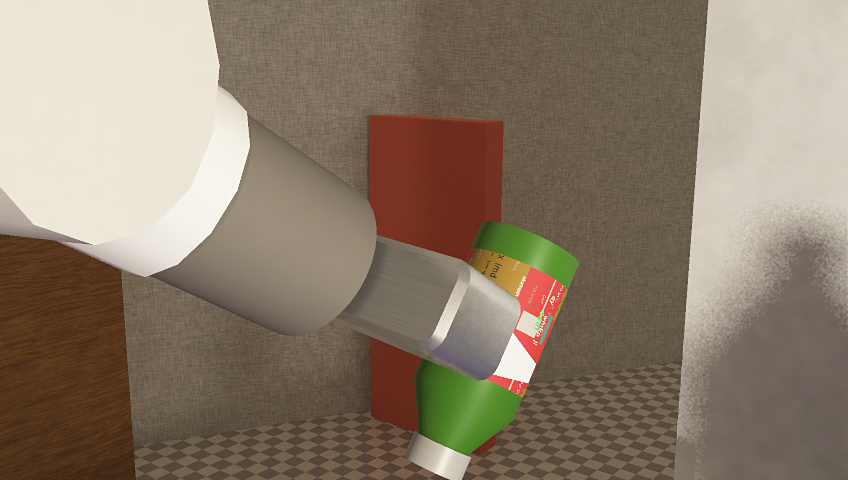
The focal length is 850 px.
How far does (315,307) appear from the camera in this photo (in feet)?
0.984

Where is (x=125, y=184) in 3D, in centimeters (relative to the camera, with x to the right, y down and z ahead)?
(-7.7, -1.4, 22.0)

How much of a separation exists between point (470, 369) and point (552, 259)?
119 mm

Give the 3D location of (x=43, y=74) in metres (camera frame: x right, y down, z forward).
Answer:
(-0.087, -0.038, 0.193)

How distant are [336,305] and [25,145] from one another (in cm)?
13.6

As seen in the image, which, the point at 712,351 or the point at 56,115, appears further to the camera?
the point at 712,351

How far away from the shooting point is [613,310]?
3.658 m

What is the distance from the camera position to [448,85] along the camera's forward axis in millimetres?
3162

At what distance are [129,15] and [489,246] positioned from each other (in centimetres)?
22.9

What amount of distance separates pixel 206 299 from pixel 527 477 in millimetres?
2626

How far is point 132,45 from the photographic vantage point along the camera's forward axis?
217 mm

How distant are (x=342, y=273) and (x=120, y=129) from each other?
0.104 m

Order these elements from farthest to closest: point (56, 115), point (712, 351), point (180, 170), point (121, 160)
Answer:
point (712, 351)
point (180, 170)
point (121, 160)
point (56, 115)

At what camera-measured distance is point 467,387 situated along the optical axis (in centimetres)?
39.0

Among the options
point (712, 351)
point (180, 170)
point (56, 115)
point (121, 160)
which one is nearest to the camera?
point (56, 115)

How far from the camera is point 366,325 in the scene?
30.3 centimetres

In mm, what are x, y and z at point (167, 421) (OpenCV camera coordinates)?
(-910, 644, 3004)

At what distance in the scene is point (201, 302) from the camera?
9.735ft

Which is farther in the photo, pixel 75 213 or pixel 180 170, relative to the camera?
pixel 180 170

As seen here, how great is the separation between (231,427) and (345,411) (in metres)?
0.435

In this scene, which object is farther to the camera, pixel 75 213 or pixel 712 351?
pixel 712 351

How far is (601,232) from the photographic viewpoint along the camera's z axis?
3.554 meters

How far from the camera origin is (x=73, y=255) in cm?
243.1
